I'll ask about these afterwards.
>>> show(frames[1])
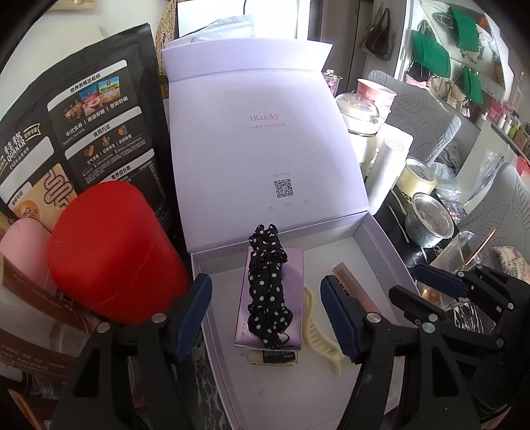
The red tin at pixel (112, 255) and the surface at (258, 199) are 0.148 m apart.
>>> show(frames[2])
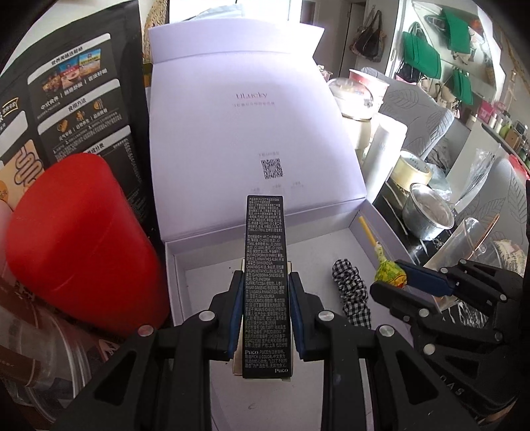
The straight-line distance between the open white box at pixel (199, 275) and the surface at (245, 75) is 0.233 m.
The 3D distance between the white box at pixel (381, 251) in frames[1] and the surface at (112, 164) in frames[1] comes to 0.319 m.
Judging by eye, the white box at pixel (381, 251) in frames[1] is 0.226 m from the camera.
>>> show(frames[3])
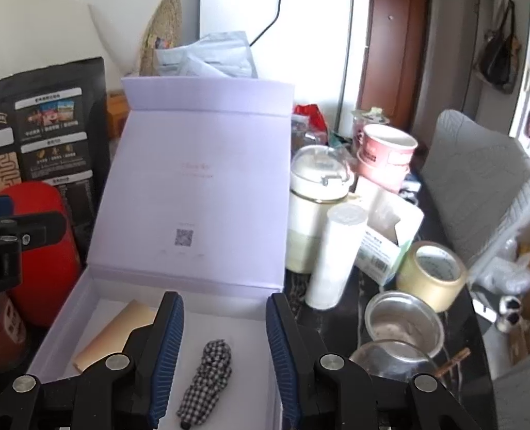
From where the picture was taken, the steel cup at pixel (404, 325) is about 0.349 m away.
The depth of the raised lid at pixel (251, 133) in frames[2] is 0.186 m.
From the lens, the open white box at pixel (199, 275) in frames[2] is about 0.201 m away.
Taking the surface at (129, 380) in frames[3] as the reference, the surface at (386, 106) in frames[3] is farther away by 3.450 m.
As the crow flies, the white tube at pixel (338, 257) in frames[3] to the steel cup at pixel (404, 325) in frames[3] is 0.128 m.
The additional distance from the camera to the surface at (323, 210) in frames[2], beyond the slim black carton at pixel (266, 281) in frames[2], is 0.096 m.
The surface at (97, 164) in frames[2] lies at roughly 0.086 m from the camera.
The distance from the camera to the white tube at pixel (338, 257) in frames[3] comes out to 0.342 m.
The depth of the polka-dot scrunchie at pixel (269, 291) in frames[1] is 0.133 m.
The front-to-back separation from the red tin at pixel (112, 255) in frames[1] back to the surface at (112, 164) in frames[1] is 0.057 m.
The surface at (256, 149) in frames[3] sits 0.384 m from the camera.
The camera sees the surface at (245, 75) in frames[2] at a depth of 0.190 m.
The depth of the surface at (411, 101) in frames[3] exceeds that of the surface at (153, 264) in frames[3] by 3.080 m.
